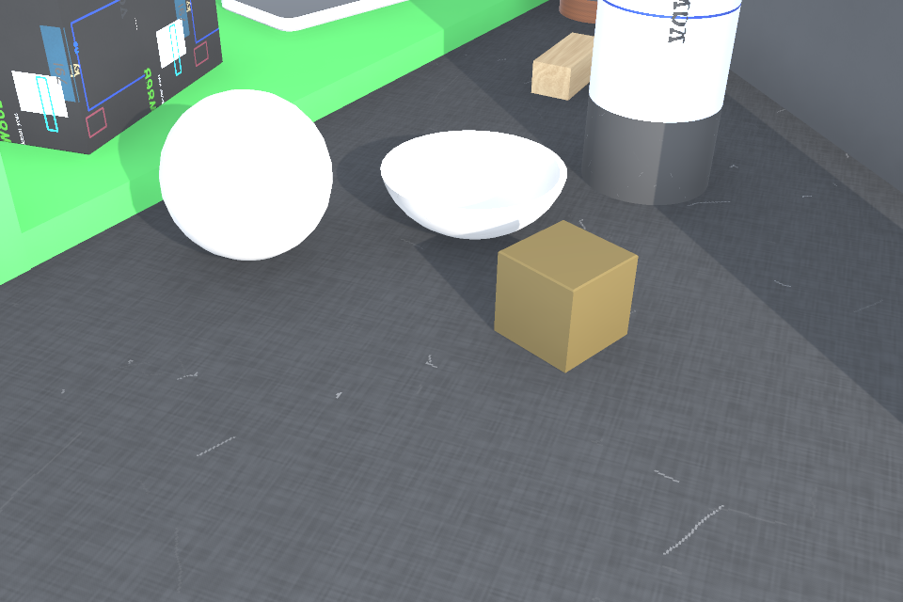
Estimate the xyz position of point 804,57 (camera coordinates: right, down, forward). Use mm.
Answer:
(187, -129, 513)

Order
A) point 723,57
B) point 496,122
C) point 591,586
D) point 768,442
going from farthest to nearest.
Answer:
point 496,122, point 723,57, point 768,442, point 591,586

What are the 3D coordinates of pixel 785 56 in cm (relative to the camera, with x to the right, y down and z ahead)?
(18.3, -13.3, 52.9)

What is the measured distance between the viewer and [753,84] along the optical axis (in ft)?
1.848

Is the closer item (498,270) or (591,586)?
(591,586)

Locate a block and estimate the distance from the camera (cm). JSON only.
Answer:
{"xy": [563, 67], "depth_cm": 53.2}

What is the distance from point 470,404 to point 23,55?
0.836 ft

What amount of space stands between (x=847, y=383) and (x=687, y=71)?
0.148 meters

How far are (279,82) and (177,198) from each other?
174 mm

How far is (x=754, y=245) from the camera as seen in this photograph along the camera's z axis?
0.409 meters

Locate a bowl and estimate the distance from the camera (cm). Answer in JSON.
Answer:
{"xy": [473, 182], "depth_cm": 44.2}

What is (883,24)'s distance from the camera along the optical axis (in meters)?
0.451

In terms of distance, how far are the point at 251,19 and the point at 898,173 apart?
38.2 centimetres

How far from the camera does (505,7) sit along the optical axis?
648 mm

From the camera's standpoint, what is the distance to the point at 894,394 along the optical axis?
1.074ft

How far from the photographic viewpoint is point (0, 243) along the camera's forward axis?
0.369 meters

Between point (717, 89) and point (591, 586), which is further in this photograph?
point (717, 89)

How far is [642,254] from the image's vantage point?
0.402 m

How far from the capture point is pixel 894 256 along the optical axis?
40.4 centimetres
